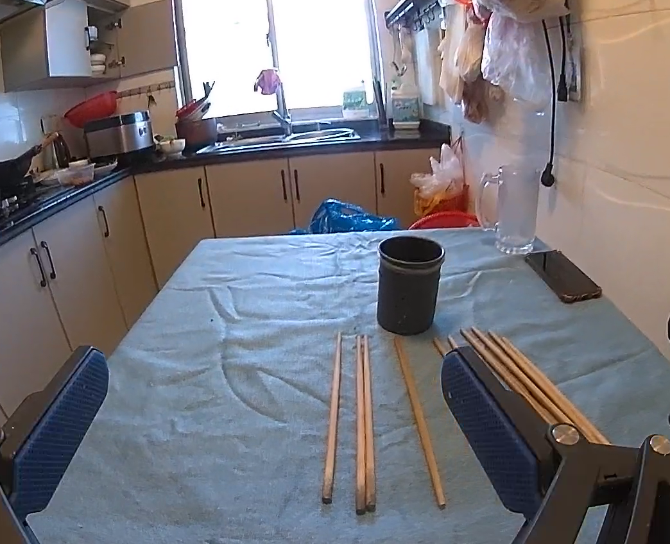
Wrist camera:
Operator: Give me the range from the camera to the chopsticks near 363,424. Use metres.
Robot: Looks like 0.350 metres.
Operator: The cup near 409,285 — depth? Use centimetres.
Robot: Approximately 45.2 centimetres.
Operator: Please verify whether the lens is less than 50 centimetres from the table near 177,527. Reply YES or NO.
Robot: YES
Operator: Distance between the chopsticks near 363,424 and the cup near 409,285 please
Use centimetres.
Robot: Roughly 17.2 centimetres in a straight line.
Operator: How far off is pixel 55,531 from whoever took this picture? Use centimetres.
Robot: Looks like 20.3 centimetres.
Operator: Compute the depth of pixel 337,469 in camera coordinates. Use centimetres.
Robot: Estimated at 30.4 centimetres.
